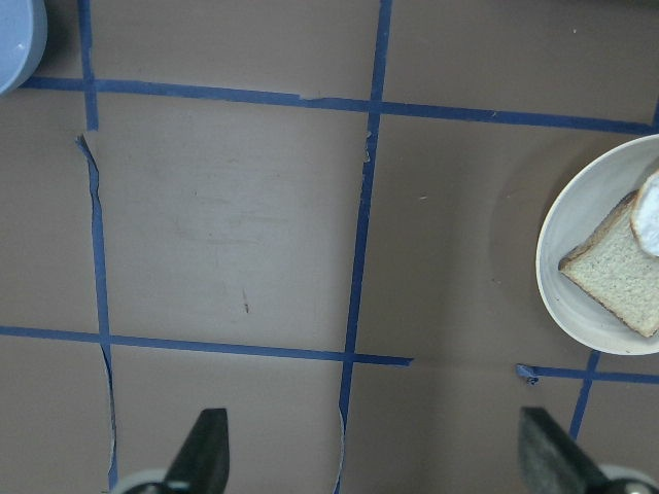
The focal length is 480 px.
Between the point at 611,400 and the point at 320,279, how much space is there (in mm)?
321

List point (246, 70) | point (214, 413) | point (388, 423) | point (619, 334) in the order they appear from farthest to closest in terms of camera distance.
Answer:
1. point (388, 423)
2. point (619, 334)
3. point (246, 70)
4. point (214, 413)

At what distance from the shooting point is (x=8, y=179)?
0.423 m

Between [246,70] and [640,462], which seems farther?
[640,462]

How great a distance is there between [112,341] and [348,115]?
31.3cm

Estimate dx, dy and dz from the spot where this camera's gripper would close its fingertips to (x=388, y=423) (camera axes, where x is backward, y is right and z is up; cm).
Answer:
(-33.3, 4.6, -12.3)

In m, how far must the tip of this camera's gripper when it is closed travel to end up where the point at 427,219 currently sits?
0.292

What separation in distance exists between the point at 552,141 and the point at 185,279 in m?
0.350

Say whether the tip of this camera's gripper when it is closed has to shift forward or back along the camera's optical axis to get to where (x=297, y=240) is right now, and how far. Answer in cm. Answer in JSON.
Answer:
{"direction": "forward", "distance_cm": 27.7}

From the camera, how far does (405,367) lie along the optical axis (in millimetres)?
474

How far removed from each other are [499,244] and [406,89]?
0.535 feet

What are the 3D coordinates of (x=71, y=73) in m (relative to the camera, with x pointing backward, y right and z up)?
(-0.396, -0.217, 0.146)

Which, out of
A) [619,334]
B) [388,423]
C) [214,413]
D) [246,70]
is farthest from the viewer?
[388,423]

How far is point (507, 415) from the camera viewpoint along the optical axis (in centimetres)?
48.9

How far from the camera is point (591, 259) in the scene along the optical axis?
1.377 feet

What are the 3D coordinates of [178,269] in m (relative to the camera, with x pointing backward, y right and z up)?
(-0.446, -0.143, -0.019)

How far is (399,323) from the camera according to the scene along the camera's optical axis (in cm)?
46.0

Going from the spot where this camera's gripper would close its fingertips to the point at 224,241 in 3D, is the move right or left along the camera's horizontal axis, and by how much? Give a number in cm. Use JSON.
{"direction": "left", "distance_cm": 11.1}

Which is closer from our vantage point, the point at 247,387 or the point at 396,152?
the point at 396,152

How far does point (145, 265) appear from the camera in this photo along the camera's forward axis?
0.445 meters

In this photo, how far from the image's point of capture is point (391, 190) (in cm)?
42.3

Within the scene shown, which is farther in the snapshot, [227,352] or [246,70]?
[227,352]

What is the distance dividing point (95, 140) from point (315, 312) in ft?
0.815

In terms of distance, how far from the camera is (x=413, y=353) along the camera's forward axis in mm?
470

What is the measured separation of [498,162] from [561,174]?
57 mm

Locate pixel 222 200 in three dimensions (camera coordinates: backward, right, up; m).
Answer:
(-0.427, -0.098, 0.044)

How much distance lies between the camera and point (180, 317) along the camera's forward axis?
0.461 m
